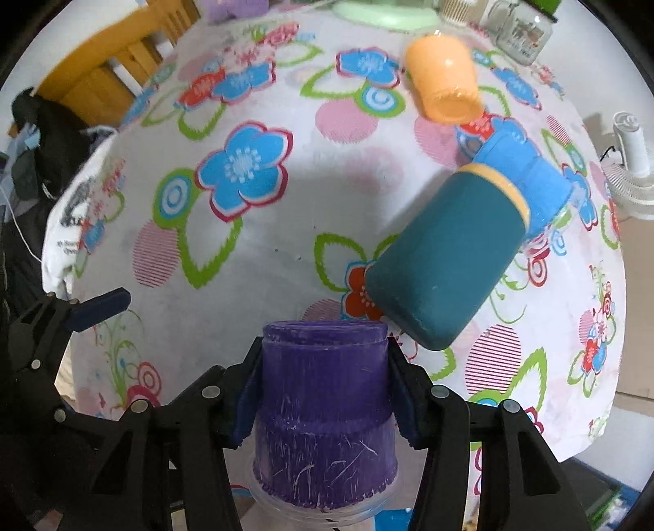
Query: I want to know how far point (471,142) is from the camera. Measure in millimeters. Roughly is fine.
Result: 178 mm from the camera.
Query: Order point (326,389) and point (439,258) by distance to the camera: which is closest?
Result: The nearer one is point (326,389).
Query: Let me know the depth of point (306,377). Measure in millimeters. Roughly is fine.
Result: I'd say 81 mm.
